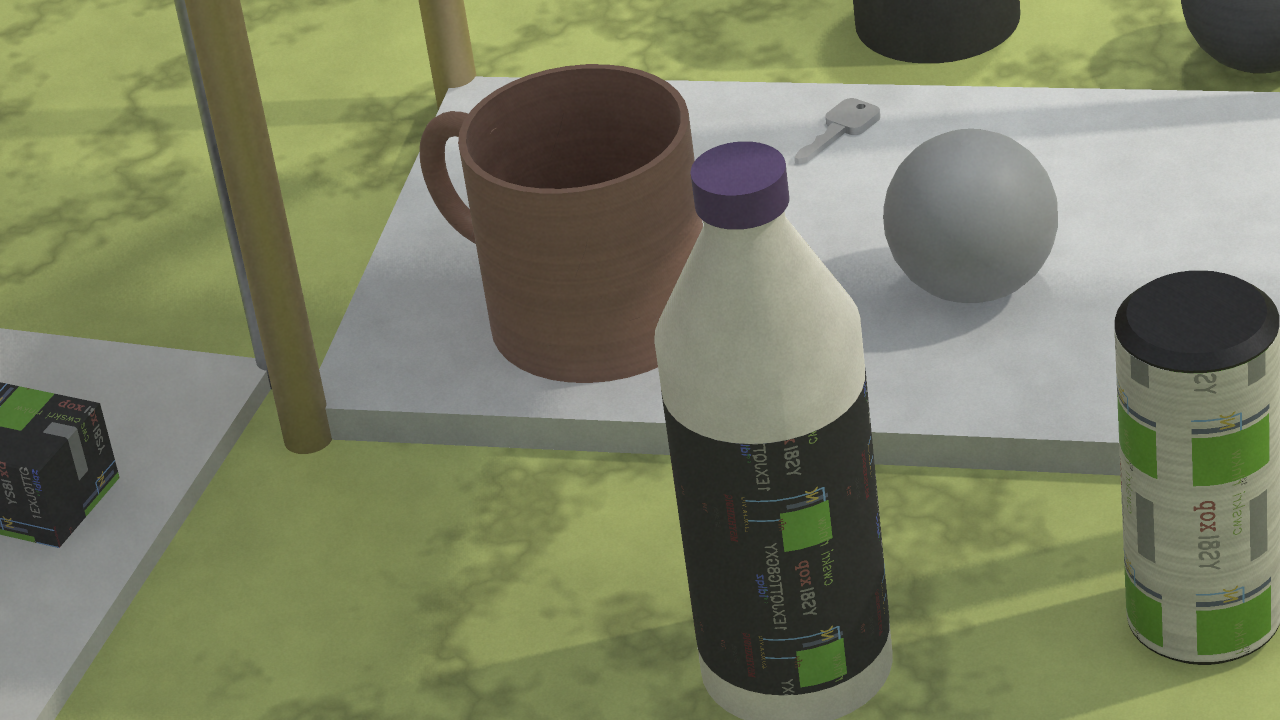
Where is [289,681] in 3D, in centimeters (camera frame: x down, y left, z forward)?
(11.4, 12.4, 124.3)

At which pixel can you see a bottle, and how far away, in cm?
[772, 455], 112.2 cm

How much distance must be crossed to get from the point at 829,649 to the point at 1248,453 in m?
0.15

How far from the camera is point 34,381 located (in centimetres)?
139.0

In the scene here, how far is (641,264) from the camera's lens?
131.0 centimetres

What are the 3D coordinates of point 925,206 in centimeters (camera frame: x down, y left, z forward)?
(-5.8, -10.7, 131.1)

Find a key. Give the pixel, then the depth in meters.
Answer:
(840, 123), 1.453 meters

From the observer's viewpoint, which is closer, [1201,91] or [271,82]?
[1201,91]

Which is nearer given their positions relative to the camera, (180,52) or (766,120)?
(766,120)

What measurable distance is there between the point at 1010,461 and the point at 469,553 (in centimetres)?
20.2

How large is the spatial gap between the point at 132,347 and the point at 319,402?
104 millimetres

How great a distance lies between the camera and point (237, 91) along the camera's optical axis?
4.097ft

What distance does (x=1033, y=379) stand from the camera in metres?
1.31

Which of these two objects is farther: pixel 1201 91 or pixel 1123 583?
pixel 1201 91

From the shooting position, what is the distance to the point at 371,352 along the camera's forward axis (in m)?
1.37

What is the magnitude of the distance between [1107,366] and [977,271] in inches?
2.37

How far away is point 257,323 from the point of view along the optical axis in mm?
1318

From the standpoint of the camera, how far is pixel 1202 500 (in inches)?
45.13

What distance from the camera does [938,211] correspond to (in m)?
1.31
